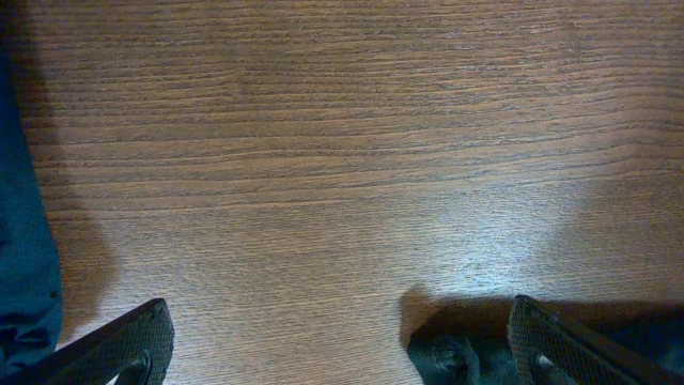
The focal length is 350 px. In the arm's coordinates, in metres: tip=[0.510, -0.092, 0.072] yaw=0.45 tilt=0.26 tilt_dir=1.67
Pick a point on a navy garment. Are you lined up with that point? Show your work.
Navy garment: pixel (29, 260)
Spot straight below the gripper: (326, 228)
Error right in the picture ≈ -0.127 m
Error up in the picture ≈ -0.006 m
Picture right, in the arm's axes = (cos(yaw), sin(yaw)) = (cos(0.45), sin(0.45)) = (0.900, 0.435)
Picture up, in the arm's axes = (-sin(yaw), cos(yaw)) = (-0.435, 0.900)
Move = error right × picture right + error up × picture up = -0.127 × (0.900, 0.435) + (-0.006) × (-0.435, 0.900) = (-0.112, -0.061) m
Goal = tip + move = (0.510, -0.092) + (-0.112, -0.061) = (0.398, -0.153) m
Length of the move = √((-0.112)² + (-0.061)²) = 0.128 m
Lined up (within 0.02 m)? 0.128 ≥ 0.02, so no
